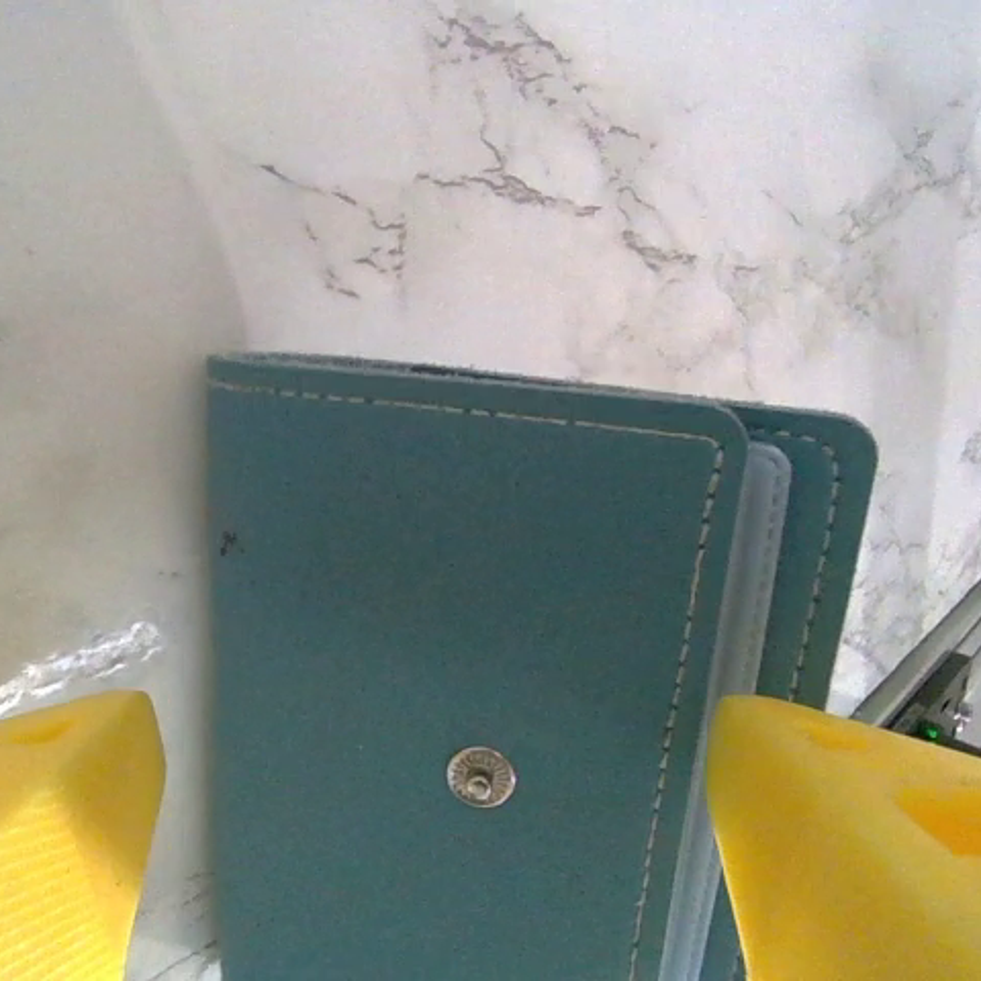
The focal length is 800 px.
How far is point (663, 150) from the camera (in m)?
0.17
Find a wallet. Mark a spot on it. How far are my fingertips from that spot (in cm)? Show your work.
Where the fingertips would meet: pixel (434, 736), depth ≈ 9.5 cm
Wallet: pixel (471, 655), depth ≈ 10.0 cm
Ahead = object depth − fingertip depth = 10.0 − 9.5 = 0.5 cm
Right of the fingertips ≈ 0.5 cm
Down from the fingertips ≈ -0.9 cm
Straight-line distance = √(ahead² + right² + down²) = √(0.5² + 0.5² + (-0.9)²) = 1.1 cm
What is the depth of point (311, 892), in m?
0.12
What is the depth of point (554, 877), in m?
0.10
